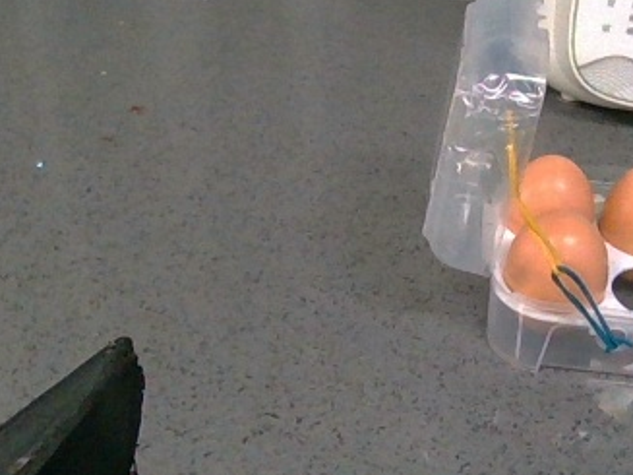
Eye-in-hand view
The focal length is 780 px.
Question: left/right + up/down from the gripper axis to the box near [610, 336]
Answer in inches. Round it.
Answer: Right by 3 inches and down by 5 inches.

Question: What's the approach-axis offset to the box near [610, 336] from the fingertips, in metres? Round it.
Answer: 0.16 metres.

